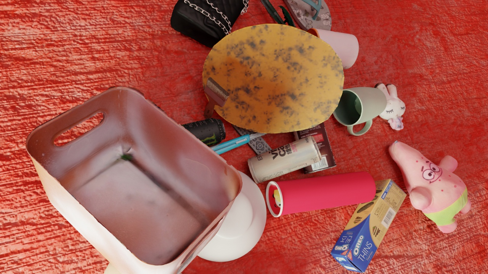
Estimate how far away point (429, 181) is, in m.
0.753
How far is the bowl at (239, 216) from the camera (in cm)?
64.4
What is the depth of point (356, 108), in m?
0.750
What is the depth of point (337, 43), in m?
0.749
